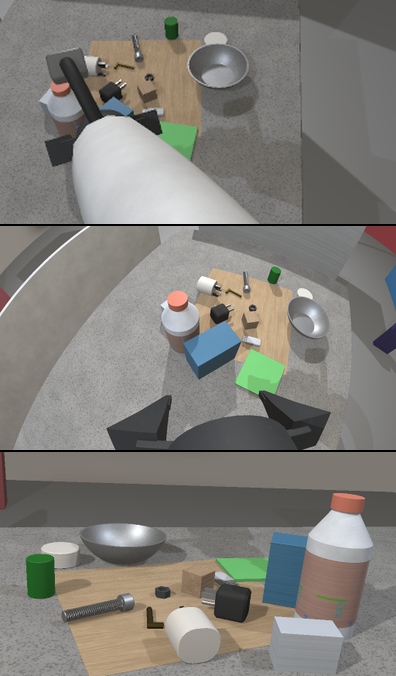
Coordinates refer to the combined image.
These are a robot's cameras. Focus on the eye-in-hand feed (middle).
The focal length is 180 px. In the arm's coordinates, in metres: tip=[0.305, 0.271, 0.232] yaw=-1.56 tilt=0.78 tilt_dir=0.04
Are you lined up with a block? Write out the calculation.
Block: pixel (211, 349)
Spot straight below the gripper: (207, 414)
Offset right in the picture ≈ 0.007 m
Offset up in the picture ≈ 0.096 m
Picture right, in the arm's axes = (cos(yaw), sin(yaw)) = (cos(-1.56), sin(-1.56)) = (0.011, -1.000)
Picture up, in the arm's axes = (-sin(yaw), cos(yaw)) = (1.000, 0.011)
Move = offset right × picture right + offset up × picture up = 0.007 × (0.011, -1.000) + 0.096 × (1.000, 0.011) = (0.096, -0.006) m
Target = tip + move = (0.305, 0.271) + (0.096, -0.006) = (0.401, 0.265) m
Length of the move = √(0.096² + (-0.006)²) = 0.096 m
Lined up (within 0.02 m)? 0.096 ≥ 0.02, so no
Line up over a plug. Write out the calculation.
Plug: pixel (251, 341)
Spot straight below the gripper: (207, 414)
Offset right in the picture ≈ 0.098 m
Offset up in the picture ≈ 0.142 m
Picture right, in the arm's axes = (cos(yaw), sin(yaw)) = (cos(-1.56), sin(-1.56)) = (0.011, -1.000)
Picture up, in the arm's axes = (-sin(yaw), cos(yaw)) = (1.000, 0.011)
Move = offset right × picture right + offset up × picture up = 0.098 × (0.011, -1.000) + 0.142 × (1.000, 0.011) = (0.143, -0.096) m
Target = tip + move = (0.305, 0.271) + (0.143, -0.096) = (0.448, 0.175) m
Length of the move = √(0.143² + (-0.096)²) = 0.172 m
Lined up already (within 0.02 m)? 0.172 ≥ 0.02, so no
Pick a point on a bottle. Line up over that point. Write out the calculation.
Bottle: pixel (180, 321)
Spot straight below the gripper: (207, 414)
Offset right in the picture ≈ -0.040 m
Offset up in the picture ≈ 0.126 m
Picture right, in the arm's axes = (cos(yaw), sin(yaw)) = (cos(-1.56), sin(-1.56)) = (0.011, -1.000)
Picture up, in the arm's axes = (-sin(yaw), cos(yaw)) = (1.000, 0.011)
Move = offset right × picture right + offset up × picture up = -0.040 × (0.011, -1.000) + 0.126 × (1.000, 0.011) = (0.126, 0.041) m
Target = tip + move = (0.305, 0.271) + (0.126, 0.041) = (0.431, 0.312) m
Length of the move = √(0.126² + 0.041²) = 0.133 m
Lined up already (within 0.02 m)? 0.133 ≥ 0.02, so no
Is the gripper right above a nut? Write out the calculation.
Nut: pixel (253, 307)
Spot straight below the gripper: (207, 414)
Offset right in the picture ≈ 0.123 m
Offset up in the picture ≈ 0.238 m
Picture right, in the arm's axes = (cos(yaw), sin(yaw)) = (cos(-1.56), sin(-1.56)) = (0.011, -1.000)
Picture up, in the arm's axes = (-sin(yaw), cos(yaw)) = (1.000, 0.011)
Move = offset right × picture right + offset up × picture up = 0.123 × (0.011, -1.000) + 0.238 × (1.000, 0.011) = (0.239, -0.120) m
Target = tip + move = (0.305, 0.271) + (0.239, -0.120) = (0.544, 0.151) m
Length of the move = √(0.239² + (-0.120)²) = 0.267 m
Lined up (within 0.02 m)? 0.267 ≥ 0.02, so no
